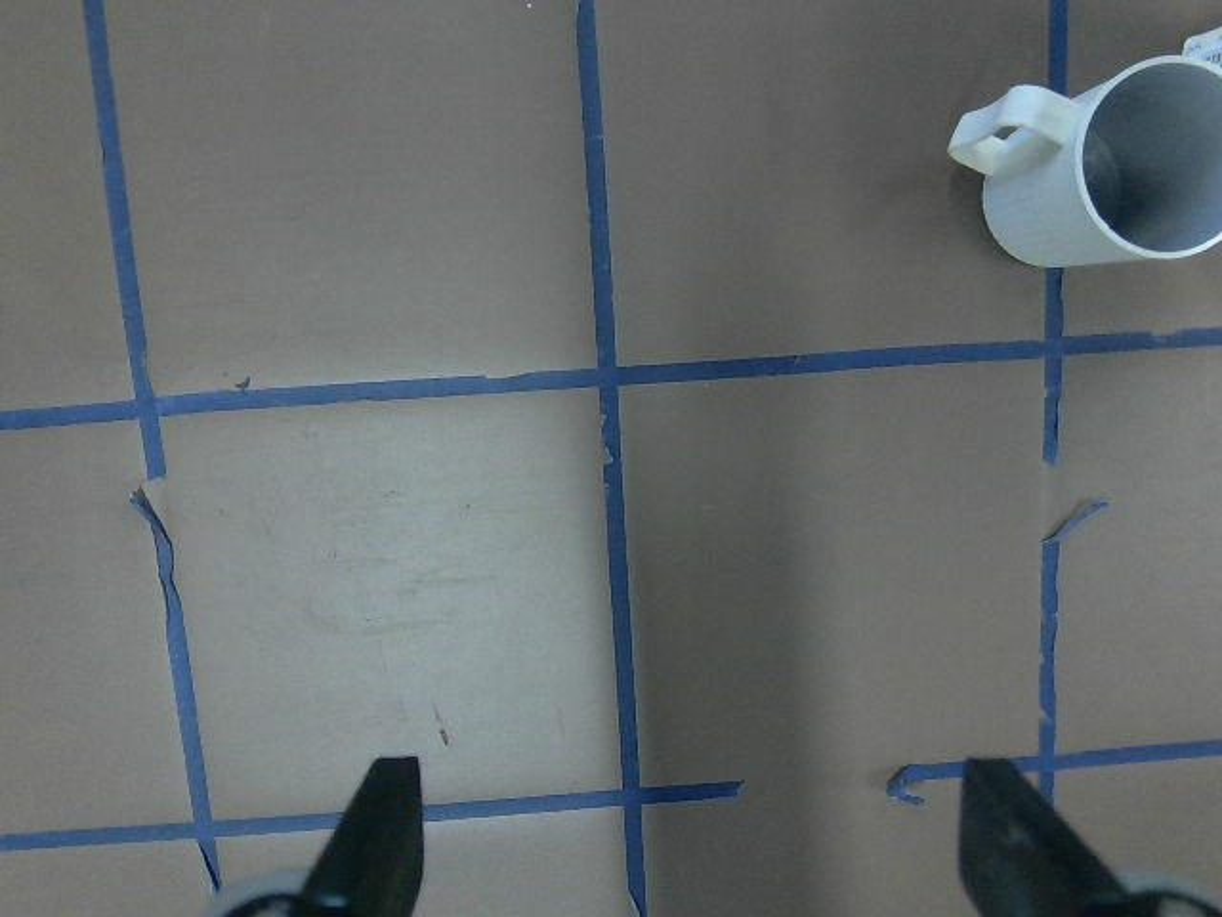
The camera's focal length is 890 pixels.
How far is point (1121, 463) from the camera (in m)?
0.48
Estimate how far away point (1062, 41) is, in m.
0.45
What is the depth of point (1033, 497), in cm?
48.4
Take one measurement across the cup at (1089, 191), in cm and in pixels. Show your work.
Physical size ≈ 7.0 cm
Endpoints: (1083, 94), (1095, 262)
Size in pixels = √((1095 − 1083)² + (262 − 94)²) = 168 px
